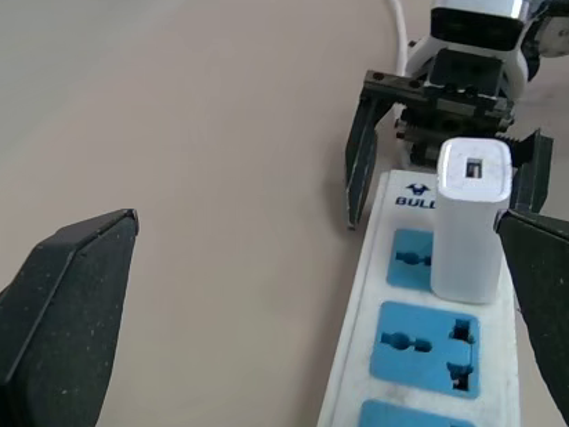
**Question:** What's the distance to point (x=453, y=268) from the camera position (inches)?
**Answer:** 7.5 inches

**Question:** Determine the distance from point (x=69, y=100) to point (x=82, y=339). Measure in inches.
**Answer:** 14.4 inches

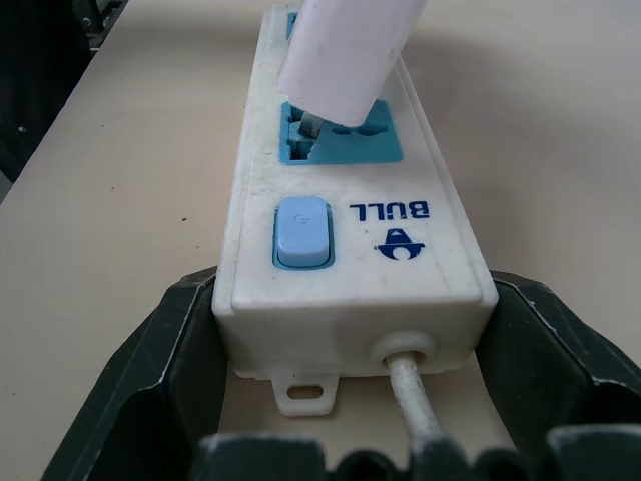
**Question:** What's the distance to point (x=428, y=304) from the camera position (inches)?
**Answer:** 2.8 inches

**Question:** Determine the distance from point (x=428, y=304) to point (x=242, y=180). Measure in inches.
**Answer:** 2.0 inches

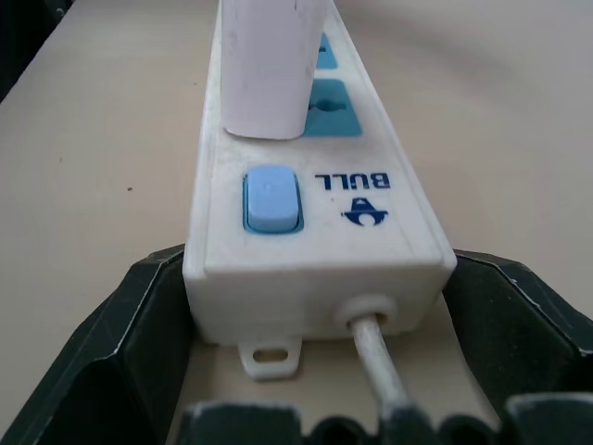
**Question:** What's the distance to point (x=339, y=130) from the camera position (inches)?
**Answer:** 3.9 inches

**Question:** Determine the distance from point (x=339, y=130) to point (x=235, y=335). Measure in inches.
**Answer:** 2.3 inches

